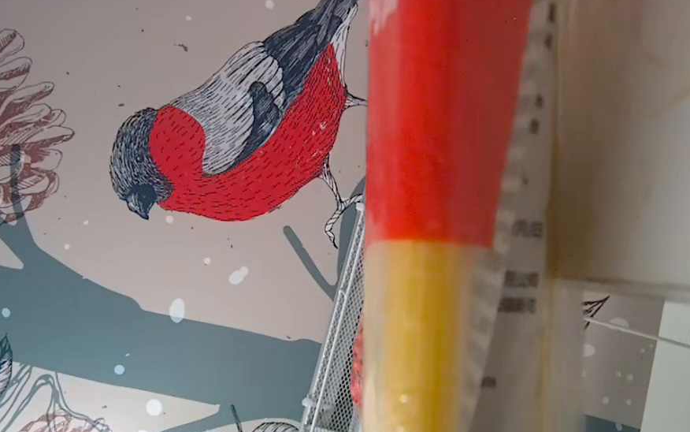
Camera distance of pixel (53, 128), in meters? 0.66 m.
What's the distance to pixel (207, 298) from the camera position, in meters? 0.64 m.
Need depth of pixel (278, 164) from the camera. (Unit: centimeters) 65 cm.
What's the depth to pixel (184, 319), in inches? 25 in.
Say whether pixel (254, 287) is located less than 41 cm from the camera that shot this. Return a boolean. False
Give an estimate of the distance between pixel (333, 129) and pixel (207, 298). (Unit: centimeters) 24 cm.
